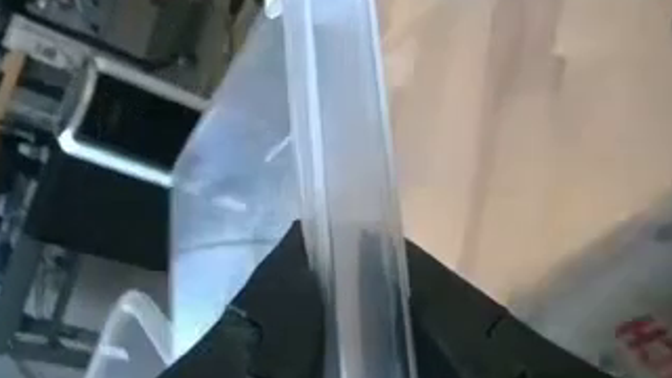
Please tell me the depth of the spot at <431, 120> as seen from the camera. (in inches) 19.5 in, roughly.
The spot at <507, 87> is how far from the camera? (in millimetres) Maybe 448 mm.
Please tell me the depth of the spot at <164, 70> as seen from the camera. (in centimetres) 351.1 cm or so.
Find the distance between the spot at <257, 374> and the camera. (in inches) Depth: 2.4 in.
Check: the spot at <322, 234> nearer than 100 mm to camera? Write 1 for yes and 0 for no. 1
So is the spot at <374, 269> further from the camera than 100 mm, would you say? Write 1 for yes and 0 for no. 0
